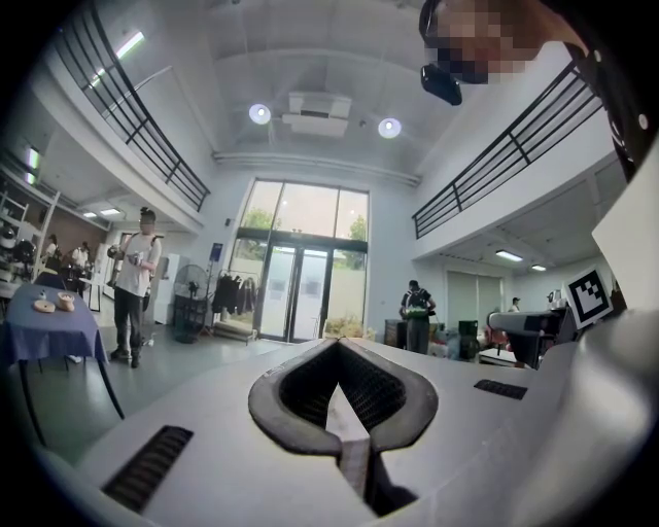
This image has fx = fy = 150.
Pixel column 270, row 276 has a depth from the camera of 349 cm.
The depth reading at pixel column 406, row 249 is 381 cm.
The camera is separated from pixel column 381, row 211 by 401 cm.
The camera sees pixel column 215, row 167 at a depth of 348 cm.
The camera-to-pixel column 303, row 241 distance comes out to 371 cm.
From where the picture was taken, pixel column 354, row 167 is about 375 cm away.
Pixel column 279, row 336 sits 321 cm from the camera.
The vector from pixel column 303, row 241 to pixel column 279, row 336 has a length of 228 cm.
